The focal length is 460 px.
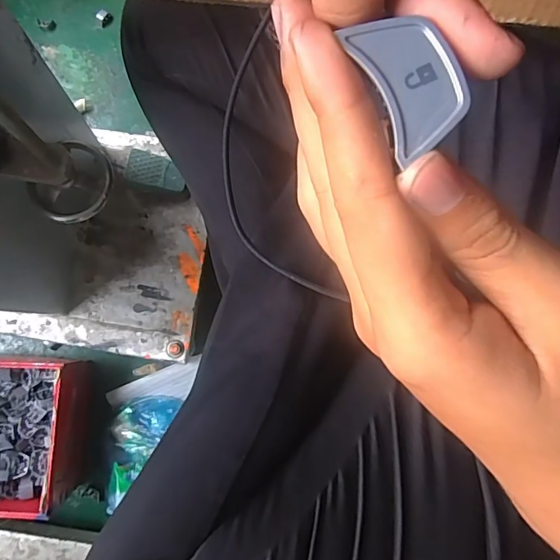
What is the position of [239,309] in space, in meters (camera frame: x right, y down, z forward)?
(-0.037, 0.023, 0.392)

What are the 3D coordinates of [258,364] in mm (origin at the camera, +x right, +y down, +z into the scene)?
(-18, 62, 354)

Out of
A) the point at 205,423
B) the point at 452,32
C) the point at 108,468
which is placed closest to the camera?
the point at 452,32

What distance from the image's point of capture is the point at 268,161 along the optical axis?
42.0 centimetres

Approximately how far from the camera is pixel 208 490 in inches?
11.77

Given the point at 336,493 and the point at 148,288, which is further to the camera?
the point at 148,288

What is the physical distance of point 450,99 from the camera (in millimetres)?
114

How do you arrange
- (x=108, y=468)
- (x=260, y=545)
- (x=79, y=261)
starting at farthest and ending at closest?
(x=108, y=468) → (x=79, y=261) → (x=260, y=545)

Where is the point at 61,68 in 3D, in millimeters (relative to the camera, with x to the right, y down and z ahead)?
(-503, -488, 952)

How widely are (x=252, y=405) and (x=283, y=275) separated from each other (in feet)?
0.361

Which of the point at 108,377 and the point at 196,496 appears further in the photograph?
the point at 108,377

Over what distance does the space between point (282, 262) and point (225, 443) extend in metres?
0.159

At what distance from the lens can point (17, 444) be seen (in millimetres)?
765

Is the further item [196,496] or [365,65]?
[196,496]

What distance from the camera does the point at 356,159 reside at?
11.4 cm

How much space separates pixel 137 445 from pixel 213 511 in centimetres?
62.8

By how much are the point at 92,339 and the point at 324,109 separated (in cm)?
80.3

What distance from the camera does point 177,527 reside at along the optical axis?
0.285m

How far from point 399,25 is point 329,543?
27.0 cm

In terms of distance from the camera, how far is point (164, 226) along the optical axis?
0.839m

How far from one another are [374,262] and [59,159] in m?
0.404

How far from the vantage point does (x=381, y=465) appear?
12.33 inches

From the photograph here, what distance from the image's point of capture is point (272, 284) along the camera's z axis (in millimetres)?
392
